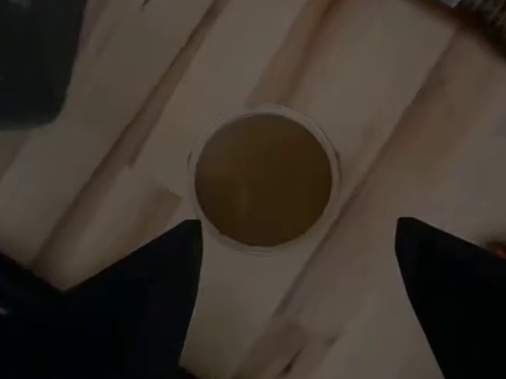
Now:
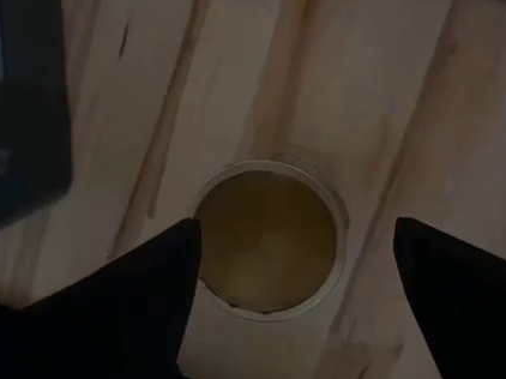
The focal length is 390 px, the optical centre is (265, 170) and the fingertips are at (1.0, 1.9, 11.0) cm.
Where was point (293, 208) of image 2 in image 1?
[297, 157]
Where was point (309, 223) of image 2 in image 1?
[309, 174]
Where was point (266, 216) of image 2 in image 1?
[271, 159]
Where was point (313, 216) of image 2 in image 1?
[314, 169]
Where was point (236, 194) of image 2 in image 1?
[243, 135]
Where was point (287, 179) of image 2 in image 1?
[299, 127]
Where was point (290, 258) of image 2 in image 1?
[283, 203]
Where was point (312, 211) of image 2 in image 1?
[315, 164]
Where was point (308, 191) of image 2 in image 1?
[316, 144]
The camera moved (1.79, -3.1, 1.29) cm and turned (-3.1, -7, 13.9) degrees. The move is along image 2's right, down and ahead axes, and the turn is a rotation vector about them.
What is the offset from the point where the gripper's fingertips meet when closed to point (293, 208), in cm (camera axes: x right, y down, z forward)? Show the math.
Same point in image 1: (297, 157)
Lens distortion: small
Corrected for the turn = (297, 157) rotated by (3.1, 7, -13.9) degrees = (339, 122)
Disparity in y = 122 - 208 = -86 px
Pixels from centre = 122 - 170 = -48 px
Depth = (focal length * move down - pixels from centre * move ahead) / disparity = (390 * (-3.1) - (-48) * 1.29) / (-86) = (-1209 - (-61.92)) / (-86) = -1147.08 / (-86) = 13.3 cm
Right of the camera = (x - centre x) * depth / focal length = (293 - 265) * 13.3 / 390 = 1.0 cm
Down from the camera = (y - centre y) * depth / focal length = (208 - 170) * 13.3 / 390 = 1.3 cm
From the fingertips = (right, down, depth) - fingertips = (1.0, 1.3, 13.3) - (1.0, 1.9, 11.0) = (0.0, -0.6, 2.3) cm
Would the fingertips close on that exact spot? no
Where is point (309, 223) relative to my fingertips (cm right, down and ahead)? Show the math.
Same point in image 1: (309, 174)
Lens distortion: small
Corrected for the turn = (309, 174) rotated by (3.1, 7, -13.9) degrees = (355, 136)
Disparity in y = 136 - 223 = -87 px
Pixels from centre = 136 - 170 = -34 px
Depth = (focal length * move down - pixels from centre * move ahead) / disparity = (390 * (-3.1) - (-34) * 1.29) / (-87) = (-1209 - (-43.86)) / (-87) = -1165.14 / (-87) = 13.4 cm
Right of the camera = (x - centre x) * depth / focal length = (309 - 265) * 13.4 / 390 = 1.5 cm
Down from the camera = (y - centre y) * depth / focal length = (223 - 170) * 13.4 / 390 = 1.8 cm
From the fingertips = (right, down, depth) - fingertips = (1.5, 1.8, 13.4) - (1.0, 1.9, 11.0) = (0.5, -0.1, 2.4) cm
Would the fingertips close on that exact spot? no
